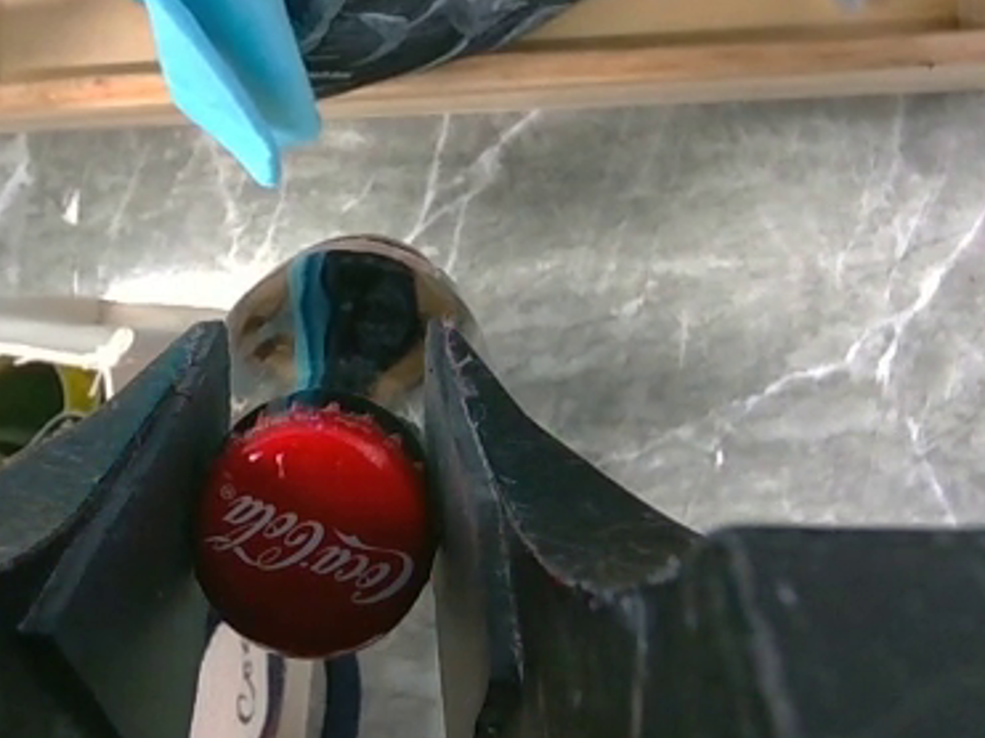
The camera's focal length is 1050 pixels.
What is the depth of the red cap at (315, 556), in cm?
11.3
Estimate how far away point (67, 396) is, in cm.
44.3
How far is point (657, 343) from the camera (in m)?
0.52
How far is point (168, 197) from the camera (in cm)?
57.8
